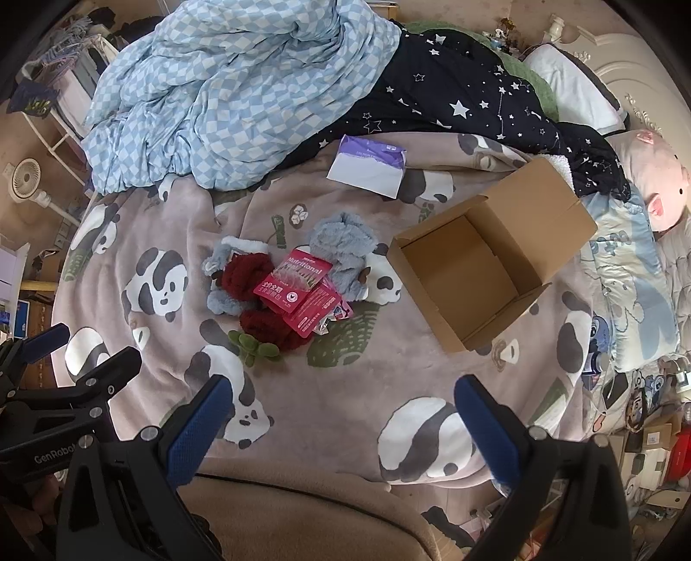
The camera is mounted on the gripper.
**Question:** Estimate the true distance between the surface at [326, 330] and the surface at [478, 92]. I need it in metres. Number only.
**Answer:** 0.648

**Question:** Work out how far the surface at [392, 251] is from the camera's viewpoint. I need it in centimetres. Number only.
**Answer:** 48.7

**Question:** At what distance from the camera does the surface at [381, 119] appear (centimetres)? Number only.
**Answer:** 51.9

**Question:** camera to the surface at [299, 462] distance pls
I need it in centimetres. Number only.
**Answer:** 43.7

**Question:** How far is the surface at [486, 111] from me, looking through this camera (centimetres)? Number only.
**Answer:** 43.7

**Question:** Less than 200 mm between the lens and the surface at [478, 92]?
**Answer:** no

